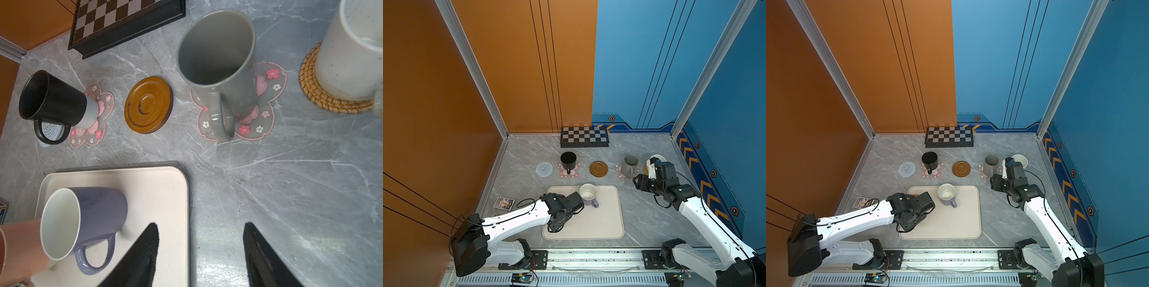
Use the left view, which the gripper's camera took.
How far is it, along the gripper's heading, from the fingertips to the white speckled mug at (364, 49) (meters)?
~0.082 m.

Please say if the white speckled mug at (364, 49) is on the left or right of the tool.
Right.

